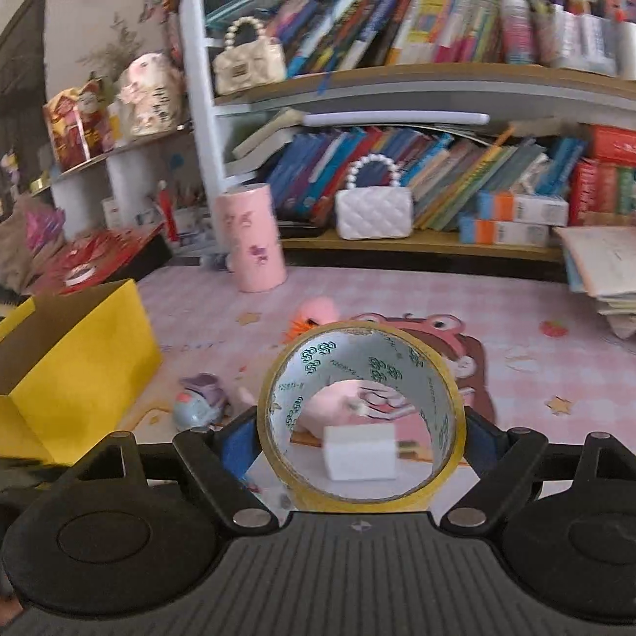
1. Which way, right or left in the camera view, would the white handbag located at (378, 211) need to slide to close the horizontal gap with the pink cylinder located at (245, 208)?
Left.
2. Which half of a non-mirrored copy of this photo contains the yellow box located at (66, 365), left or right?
Left.
